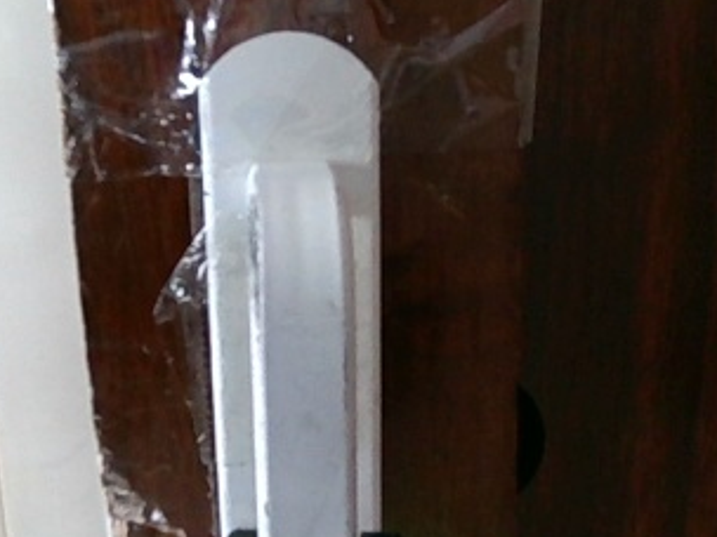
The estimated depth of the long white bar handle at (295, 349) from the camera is 13.1 cm.
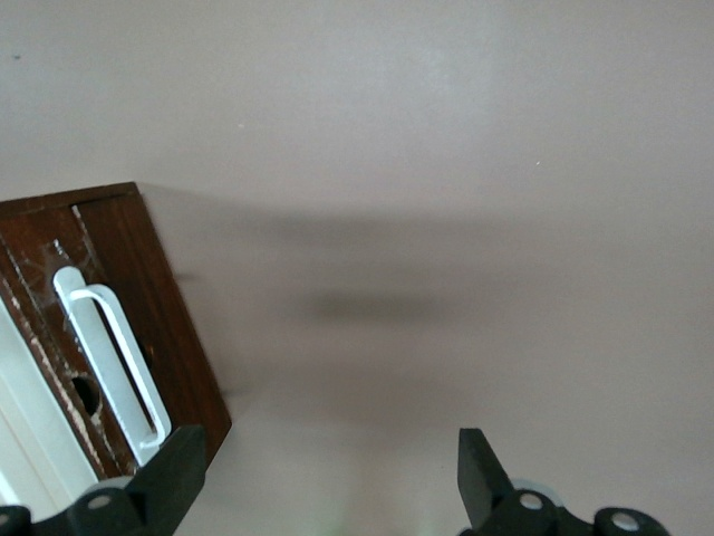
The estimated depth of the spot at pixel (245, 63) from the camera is 45.3 cm.
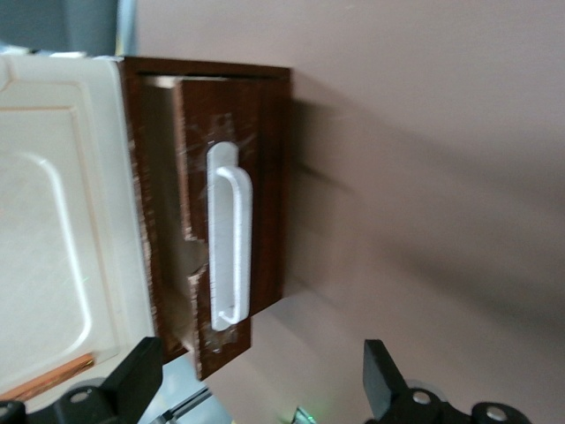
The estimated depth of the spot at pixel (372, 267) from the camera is 41.1 cm.
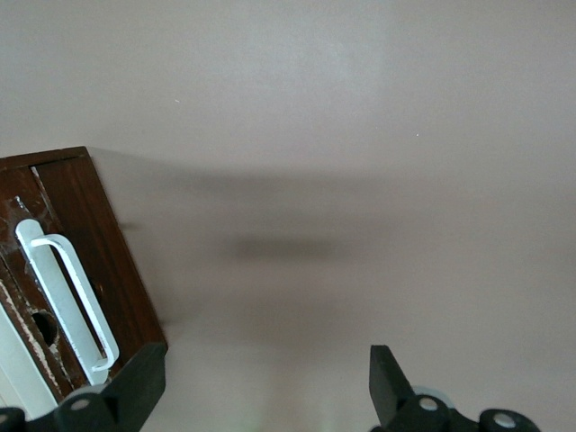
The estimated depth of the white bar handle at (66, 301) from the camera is 38.1 cm.
